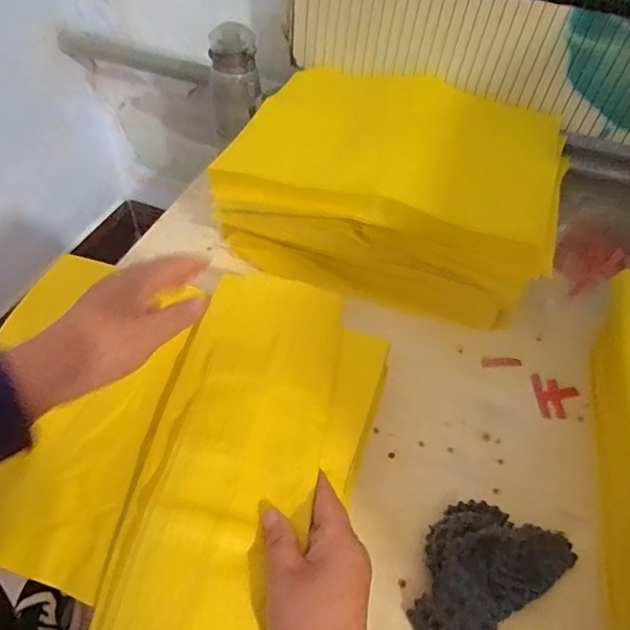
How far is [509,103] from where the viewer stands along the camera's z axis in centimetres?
63.9

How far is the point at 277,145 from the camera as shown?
54.5 cm

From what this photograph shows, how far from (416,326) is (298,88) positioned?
34.5cm

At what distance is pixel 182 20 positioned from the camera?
32.99 inches

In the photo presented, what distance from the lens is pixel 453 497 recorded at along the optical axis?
43.1cm

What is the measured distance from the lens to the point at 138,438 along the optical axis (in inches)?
15.18

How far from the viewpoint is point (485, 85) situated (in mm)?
635

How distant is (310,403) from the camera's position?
39.3cm

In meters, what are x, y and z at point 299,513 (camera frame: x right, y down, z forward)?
(-0.011, 0.136, 0.327)

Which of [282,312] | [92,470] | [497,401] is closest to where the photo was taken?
[92,470]

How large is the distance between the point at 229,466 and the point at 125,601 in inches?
3.92

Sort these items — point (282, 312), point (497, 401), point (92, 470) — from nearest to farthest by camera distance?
point (92, 470)
point (282, 312)
point (497, 401)

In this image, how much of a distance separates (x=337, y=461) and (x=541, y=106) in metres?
0.543

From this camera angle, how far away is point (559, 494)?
0.433 metres

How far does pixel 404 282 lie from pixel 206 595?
0.366 m

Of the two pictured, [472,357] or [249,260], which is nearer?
[472,357]

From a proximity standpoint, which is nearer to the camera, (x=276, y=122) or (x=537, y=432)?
(x=537, y=432)

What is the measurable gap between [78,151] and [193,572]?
89.1 cm

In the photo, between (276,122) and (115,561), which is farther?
(276,122)

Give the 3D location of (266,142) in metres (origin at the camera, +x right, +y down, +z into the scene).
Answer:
(-0.056, -0.198, 0.551)

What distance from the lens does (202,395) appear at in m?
0.384

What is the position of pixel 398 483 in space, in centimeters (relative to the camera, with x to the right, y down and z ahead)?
(7.7, 15.4, 44.0)

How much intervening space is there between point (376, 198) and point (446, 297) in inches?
5.47
